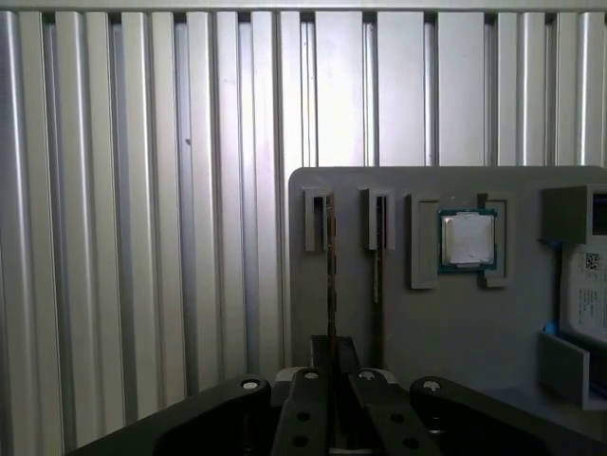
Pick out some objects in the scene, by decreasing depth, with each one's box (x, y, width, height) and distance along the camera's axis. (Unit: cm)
gray plastic holder board: [289, 167, 318, 266], 23.8 cm
gray plastic holder board: [538, 332, 69, 78], 22.0 cm

